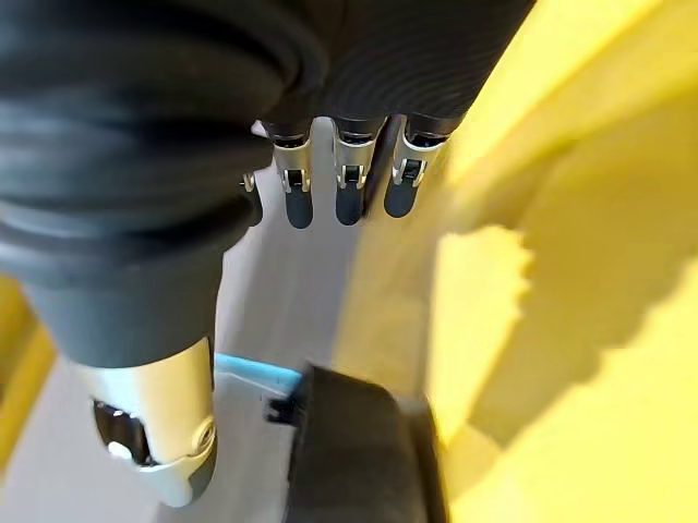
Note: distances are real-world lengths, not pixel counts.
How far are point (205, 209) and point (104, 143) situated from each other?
0.054 ft

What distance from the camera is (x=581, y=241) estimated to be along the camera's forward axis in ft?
0.344

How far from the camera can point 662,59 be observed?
0.340ft

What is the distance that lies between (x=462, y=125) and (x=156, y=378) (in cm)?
18.2

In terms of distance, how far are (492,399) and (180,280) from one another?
0.317 ft

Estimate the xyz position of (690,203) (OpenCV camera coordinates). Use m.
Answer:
(0.088, -0.019, 0.084)

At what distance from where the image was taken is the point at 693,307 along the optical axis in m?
0.076

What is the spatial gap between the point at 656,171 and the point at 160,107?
0.401 feet

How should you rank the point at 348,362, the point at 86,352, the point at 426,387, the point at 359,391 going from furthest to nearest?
the point at 348,362 > the point at 426,387 > the point at 359,391 > the point at 86,352

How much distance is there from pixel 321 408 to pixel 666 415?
0.075m

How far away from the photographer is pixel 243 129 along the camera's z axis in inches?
2.15

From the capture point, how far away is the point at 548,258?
0.370ft

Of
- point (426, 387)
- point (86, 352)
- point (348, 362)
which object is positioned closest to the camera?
point (86, 352)

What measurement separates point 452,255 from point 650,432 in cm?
9.0

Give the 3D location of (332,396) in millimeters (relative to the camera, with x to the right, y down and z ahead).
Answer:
(0, 29, 84)

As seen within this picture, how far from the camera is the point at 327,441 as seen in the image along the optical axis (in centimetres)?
7.3

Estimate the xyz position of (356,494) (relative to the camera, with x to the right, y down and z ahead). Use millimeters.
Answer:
(4, 41, 66)

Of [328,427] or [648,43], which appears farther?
[648,43]

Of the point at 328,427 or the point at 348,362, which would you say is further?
the point at 348,362

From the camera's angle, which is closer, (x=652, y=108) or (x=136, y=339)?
(x=136, y=339)

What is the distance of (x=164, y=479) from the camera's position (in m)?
0.085

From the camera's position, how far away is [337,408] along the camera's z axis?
81 mm

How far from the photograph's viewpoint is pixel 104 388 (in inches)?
2.67
